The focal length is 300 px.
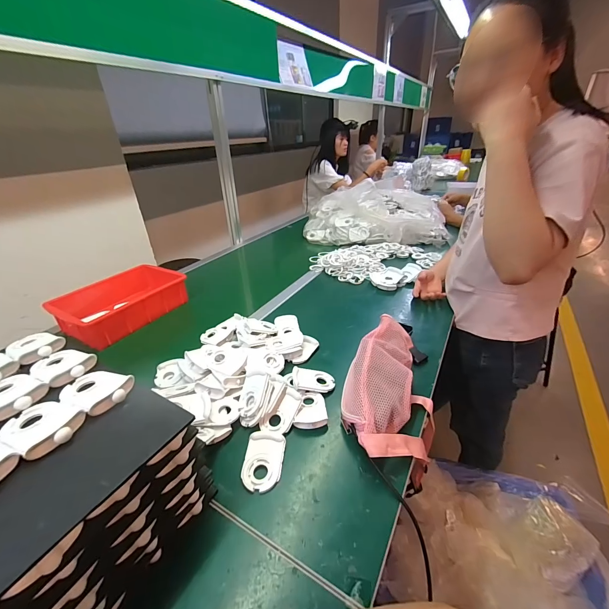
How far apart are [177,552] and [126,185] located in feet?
4.17

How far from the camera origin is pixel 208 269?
4.224 ft

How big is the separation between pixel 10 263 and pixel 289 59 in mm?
1366

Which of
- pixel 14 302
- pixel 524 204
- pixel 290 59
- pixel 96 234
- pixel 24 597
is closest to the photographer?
pixel 24 597

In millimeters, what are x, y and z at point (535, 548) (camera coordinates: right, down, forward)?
(592, 624, 766)

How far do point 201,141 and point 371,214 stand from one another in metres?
1.43

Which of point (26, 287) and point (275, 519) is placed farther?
point (26, 287)

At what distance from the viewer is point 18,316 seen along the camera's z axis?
1.02 metres

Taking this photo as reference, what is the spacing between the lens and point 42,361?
428 mm

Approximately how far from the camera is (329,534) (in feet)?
1.23

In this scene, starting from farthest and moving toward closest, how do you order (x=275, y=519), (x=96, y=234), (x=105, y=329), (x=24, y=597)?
(x=96, y=234)
(x=105, y=329)
(x=275, y=519)
(x=24, y=597)

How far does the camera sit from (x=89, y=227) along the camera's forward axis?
1.12 metres

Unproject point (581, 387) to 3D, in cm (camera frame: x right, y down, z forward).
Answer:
(158.3, 47.7, 171.1)

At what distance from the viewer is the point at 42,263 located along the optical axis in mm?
1039

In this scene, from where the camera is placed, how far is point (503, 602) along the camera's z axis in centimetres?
64.6

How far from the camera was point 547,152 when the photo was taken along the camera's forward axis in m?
0.52

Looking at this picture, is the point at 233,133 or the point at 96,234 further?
the point at 233,133

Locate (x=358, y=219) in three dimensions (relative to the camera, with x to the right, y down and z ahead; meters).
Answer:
(0.233, -0.365, 1.291)

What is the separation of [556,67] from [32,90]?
4.820 ft

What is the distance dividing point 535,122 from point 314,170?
1860 millimetres

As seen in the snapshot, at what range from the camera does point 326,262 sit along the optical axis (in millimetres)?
1082

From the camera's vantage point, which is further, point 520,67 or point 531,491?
point 531,491

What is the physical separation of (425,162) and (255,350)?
221.7 centimetres
